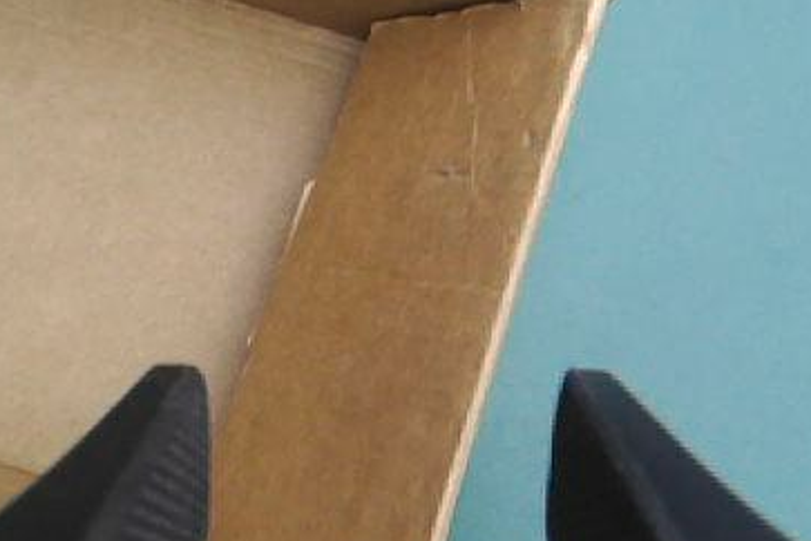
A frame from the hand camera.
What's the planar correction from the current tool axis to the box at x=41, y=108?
0.118 meters to the left; 0.049 meters down
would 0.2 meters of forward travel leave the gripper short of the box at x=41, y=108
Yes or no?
yes
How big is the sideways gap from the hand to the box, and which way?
0.118 meters to the left
